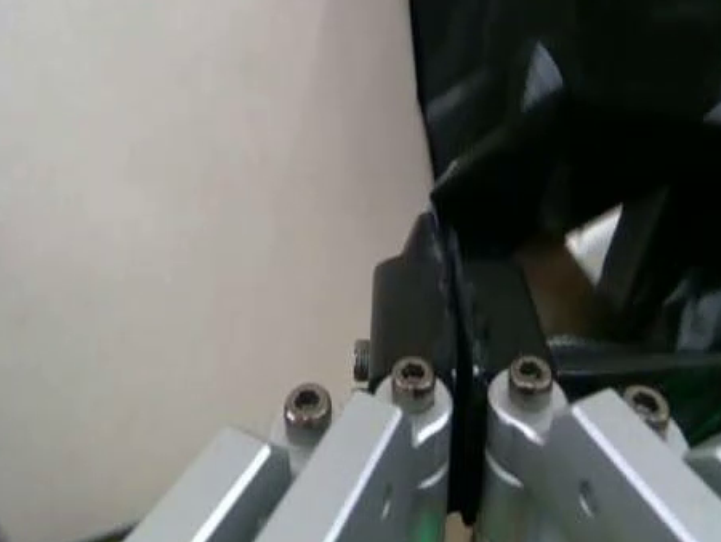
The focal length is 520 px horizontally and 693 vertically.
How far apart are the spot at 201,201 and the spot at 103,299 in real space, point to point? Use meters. 0.114 m
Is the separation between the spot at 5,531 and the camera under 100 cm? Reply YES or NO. YES
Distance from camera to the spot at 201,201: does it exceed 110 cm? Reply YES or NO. NO
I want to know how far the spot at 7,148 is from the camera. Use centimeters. 42.0 cm
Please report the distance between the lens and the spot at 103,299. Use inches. 18.5 in
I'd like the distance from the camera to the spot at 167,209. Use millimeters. 445 mm
